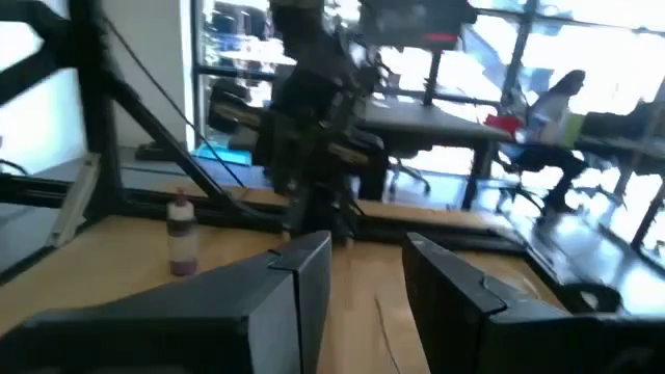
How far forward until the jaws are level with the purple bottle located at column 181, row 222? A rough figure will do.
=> The purple bottle located at column 181, row 222: 28 cm.
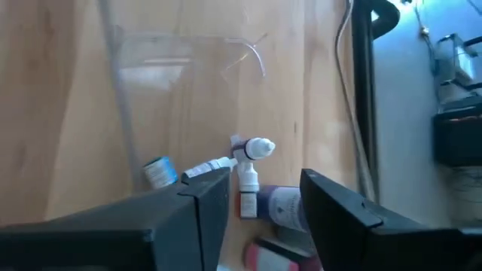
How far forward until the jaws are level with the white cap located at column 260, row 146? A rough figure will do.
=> The white cap located at column 260, row 146: 10 cm.
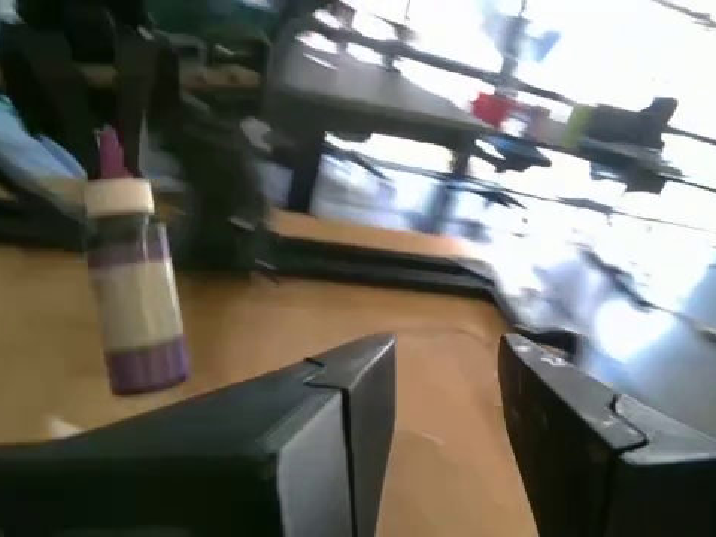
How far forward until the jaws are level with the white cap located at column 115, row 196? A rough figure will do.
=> The white cap located at column 115, row 196: 12 cm.
